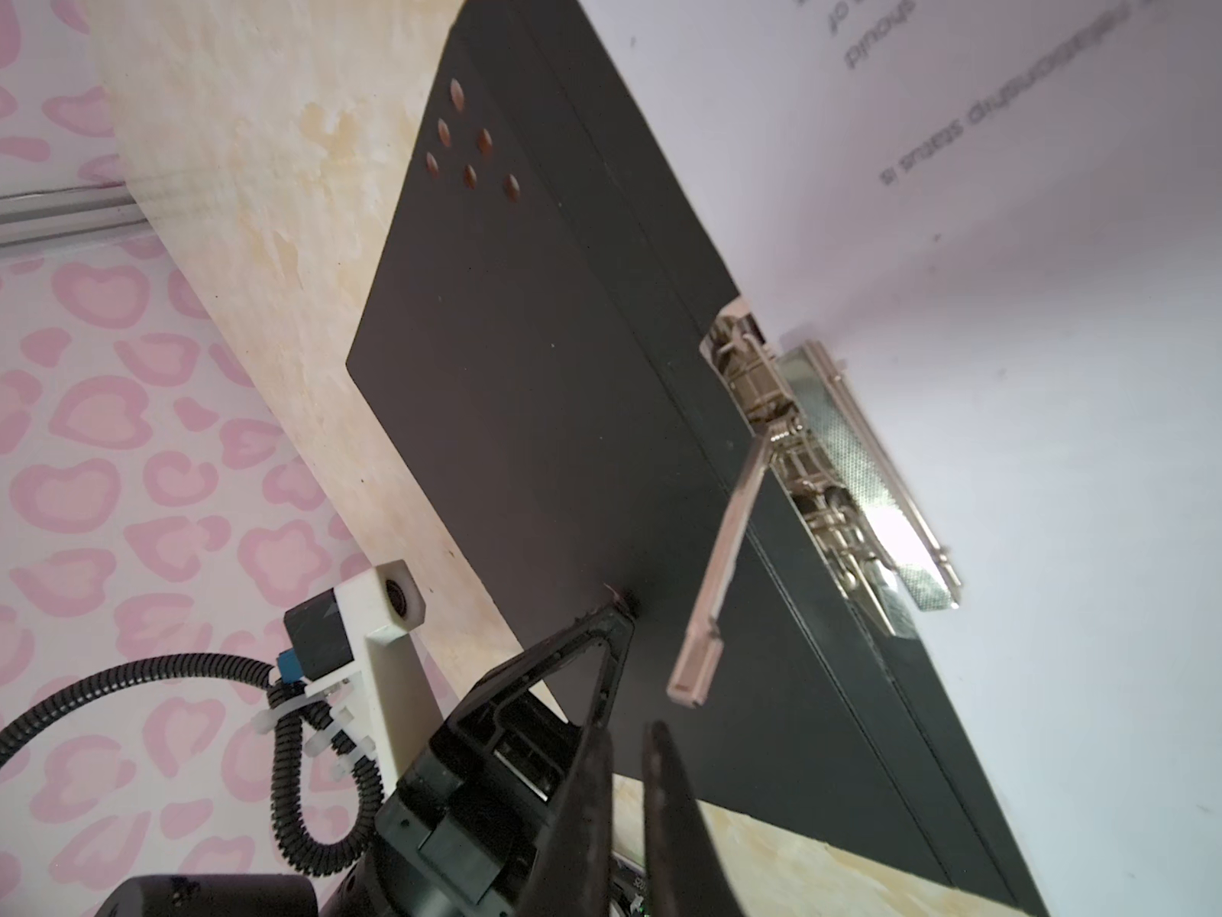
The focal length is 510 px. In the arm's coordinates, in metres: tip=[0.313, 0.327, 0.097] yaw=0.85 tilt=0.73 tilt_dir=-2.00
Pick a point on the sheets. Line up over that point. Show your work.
Sheets: at (1086, 476)
Spot straight below the gripper: (681, 672)
Gap right in the image: about 0.047 m
Gap up in the image: about 0.036 m
Image right, in the arm's axes = (cos(yaw), sin(yaw)) = (cos(0.85), sin(0.85)) = (0.660, 0.751)
Image up, in the arm's axes = (-sin(yaw), cos(yaw)) = (-0.751, 0.660)
Move = gap right * image right + gap up * image up = 0.047 * (0.660, 0.751) + 0.036 * (-0.751, 0.660) = (0.004, 0.059) m
Goal = tip + move = (0.313, 0.327) + (0.004, 0.059) = (0.317, 0.386) m
Distance to move = sqrt(0.004^2 + 0.059^2) = 0.059 m
Already lined up (within 0.02 m)? 0.059 >= 0.02, so no
